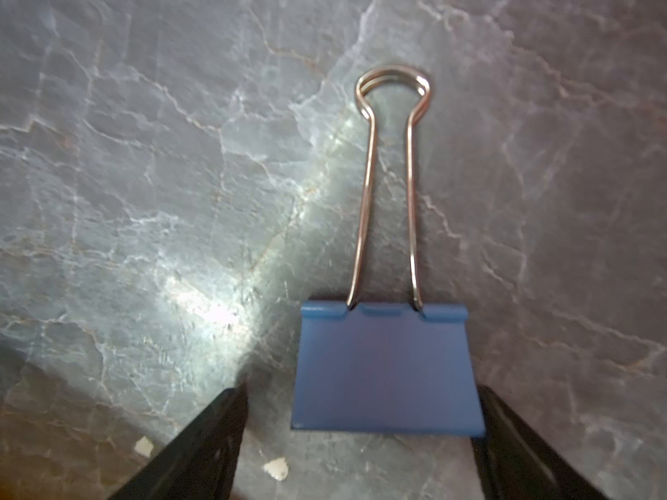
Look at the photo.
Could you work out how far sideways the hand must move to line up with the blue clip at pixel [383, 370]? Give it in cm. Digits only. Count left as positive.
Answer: -0.8
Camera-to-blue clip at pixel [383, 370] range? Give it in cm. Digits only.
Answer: 7.7
